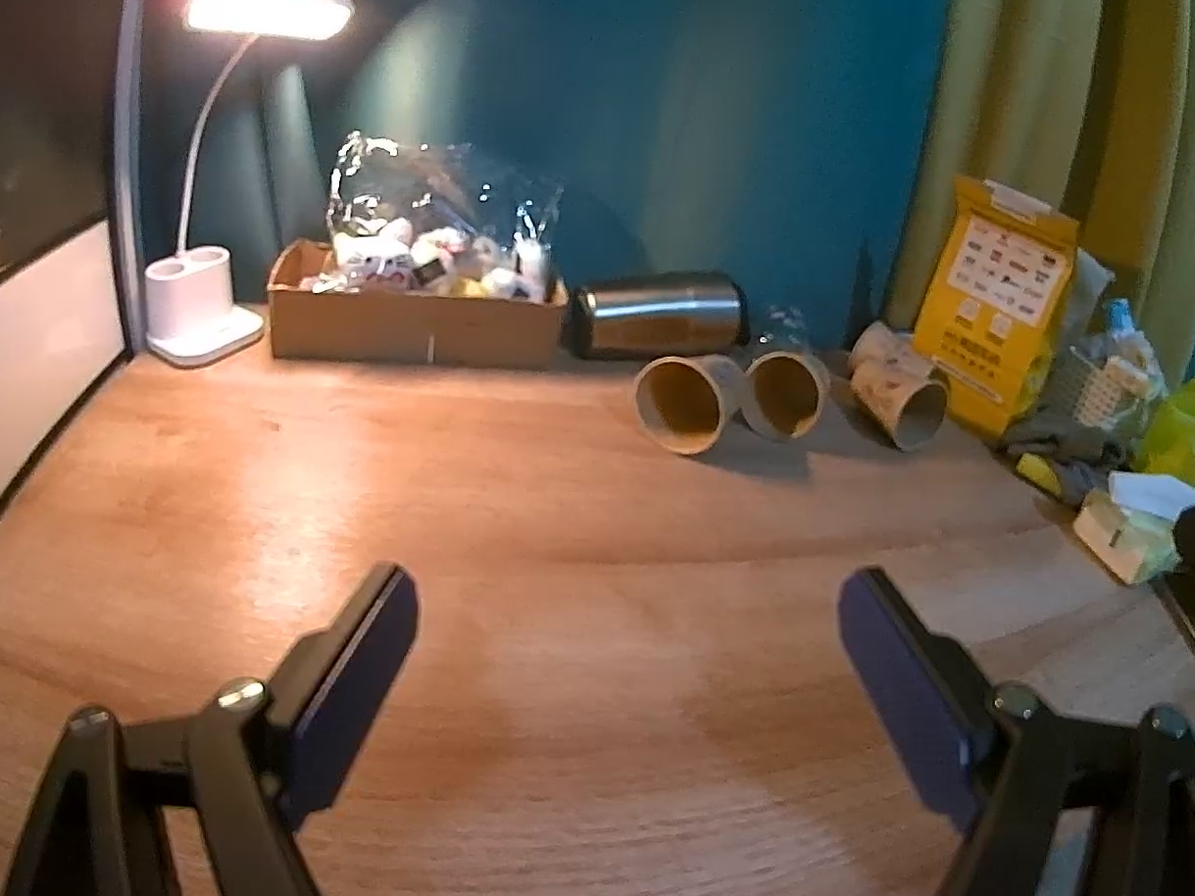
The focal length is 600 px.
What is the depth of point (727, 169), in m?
0.582
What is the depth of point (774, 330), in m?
0.594
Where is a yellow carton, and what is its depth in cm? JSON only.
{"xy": [988, 320], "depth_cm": 54.2}
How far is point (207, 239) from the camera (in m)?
0.454
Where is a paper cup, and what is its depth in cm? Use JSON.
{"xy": [688, 399], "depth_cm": 48.2}
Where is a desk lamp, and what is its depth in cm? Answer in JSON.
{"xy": [198, 323], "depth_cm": 43.1}
